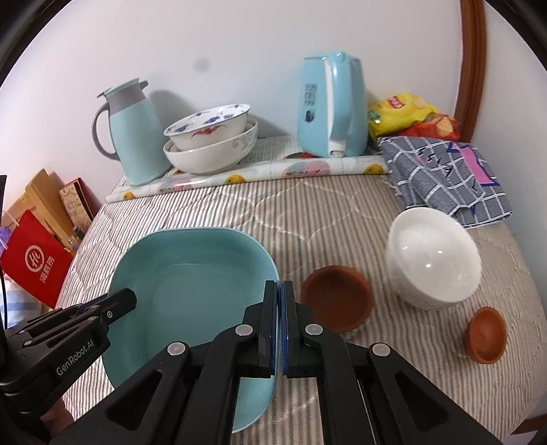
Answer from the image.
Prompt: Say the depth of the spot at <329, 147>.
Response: 367 mm

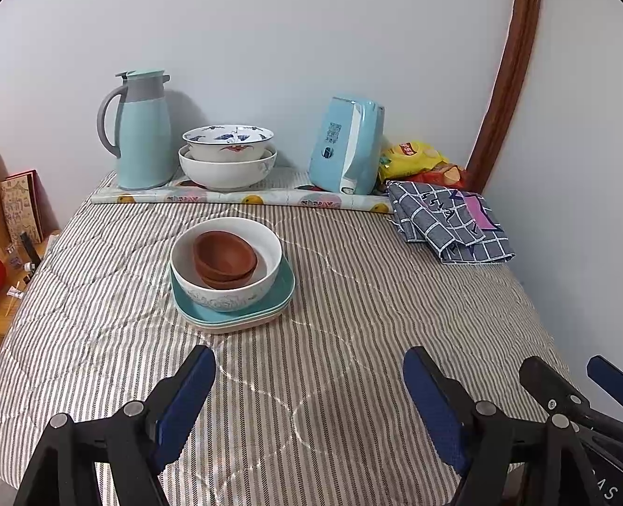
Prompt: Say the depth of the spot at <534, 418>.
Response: 260 mm

